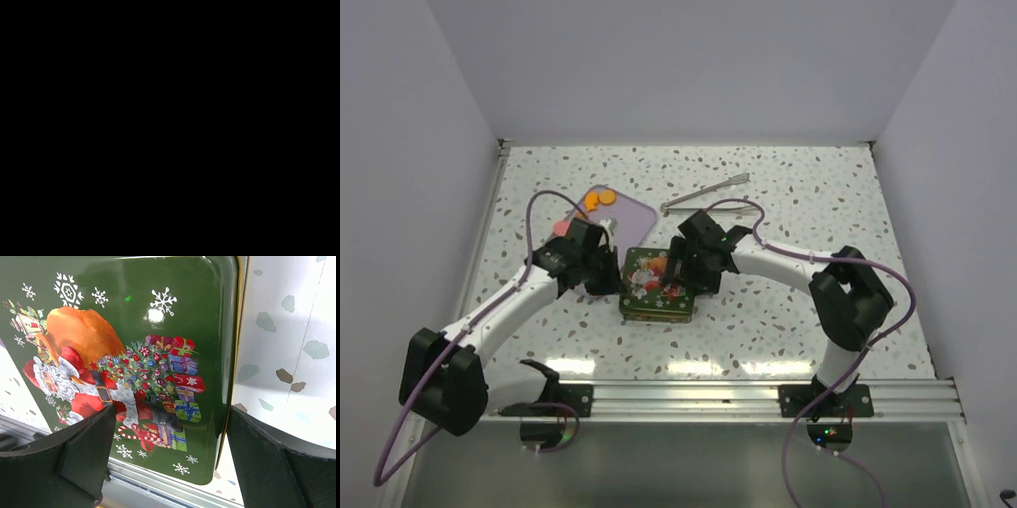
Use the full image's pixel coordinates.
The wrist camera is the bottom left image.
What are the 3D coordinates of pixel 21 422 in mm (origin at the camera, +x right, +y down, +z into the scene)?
(-346, 86, 468)

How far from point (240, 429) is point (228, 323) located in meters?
0.063

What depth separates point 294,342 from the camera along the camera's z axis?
131 millimetres

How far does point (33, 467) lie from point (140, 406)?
0.256ft

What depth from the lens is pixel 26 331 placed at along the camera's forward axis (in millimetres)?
136

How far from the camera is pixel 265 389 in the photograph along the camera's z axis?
0.158 meters

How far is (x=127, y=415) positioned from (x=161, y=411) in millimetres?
31

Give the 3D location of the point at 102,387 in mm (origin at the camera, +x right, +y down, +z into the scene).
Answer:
(-47, 2, 139)

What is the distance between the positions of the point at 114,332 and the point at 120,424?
0.249 feet

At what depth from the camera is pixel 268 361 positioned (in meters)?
0.145

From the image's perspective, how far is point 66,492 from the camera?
7.9cm

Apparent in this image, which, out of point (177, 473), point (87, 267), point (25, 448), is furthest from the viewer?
point (177, 473)

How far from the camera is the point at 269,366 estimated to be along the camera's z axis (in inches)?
5.77

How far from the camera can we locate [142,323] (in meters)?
0.097

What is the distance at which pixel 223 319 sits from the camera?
0.084 m

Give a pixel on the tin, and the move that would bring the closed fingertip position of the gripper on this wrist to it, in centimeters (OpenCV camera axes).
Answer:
[132,335], offset (-1.9, -4.3, -4.5)

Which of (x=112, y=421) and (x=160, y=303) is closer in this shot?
(x=160, y=303)

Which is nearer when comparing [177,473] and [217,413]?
[217,413]
